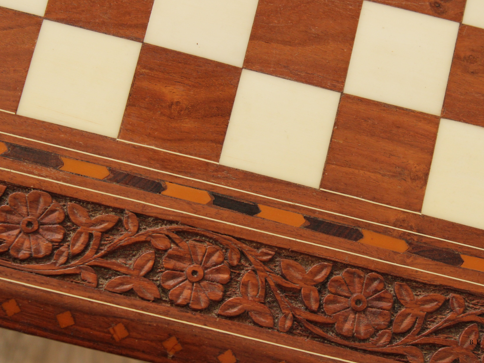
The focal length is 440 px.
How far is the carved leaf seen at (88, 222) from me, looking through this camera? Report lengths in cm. 16.5
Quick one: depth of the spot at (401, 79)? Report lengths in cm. 17.6
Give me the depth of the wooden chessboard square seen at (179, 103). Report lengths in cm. 17.2
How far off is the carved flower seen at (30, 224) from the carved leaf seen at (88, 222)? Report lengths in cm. 2.2
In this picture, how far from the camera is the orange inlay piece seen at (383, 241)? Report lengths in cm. 17.0
